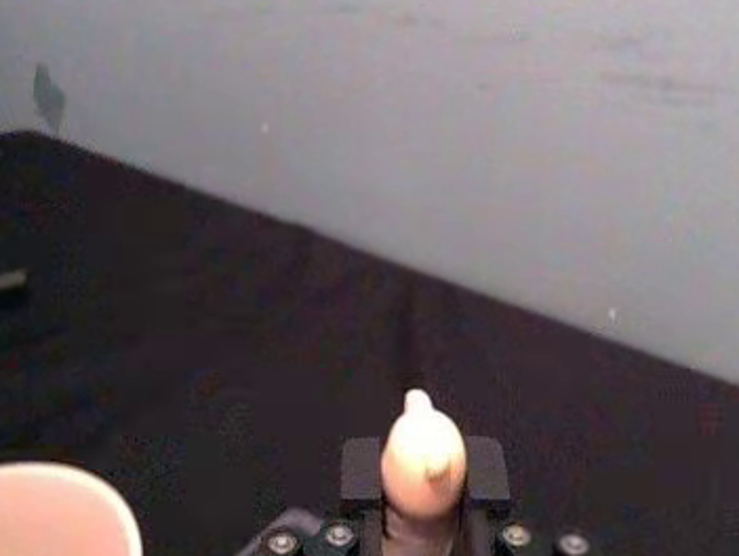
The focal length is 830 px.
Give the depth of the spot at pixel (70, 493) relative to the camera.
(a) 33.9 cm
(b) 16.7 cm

a

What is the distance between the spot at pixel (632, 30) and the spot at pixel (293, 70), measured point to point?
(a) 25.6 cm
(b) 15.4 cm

a

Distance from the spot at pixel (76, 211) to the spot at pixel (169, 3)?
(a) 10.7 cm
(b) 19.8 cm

b

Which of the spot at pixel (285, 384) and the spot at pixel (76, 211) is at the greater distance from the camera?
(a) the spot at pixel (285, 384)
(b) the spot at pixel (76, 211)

b

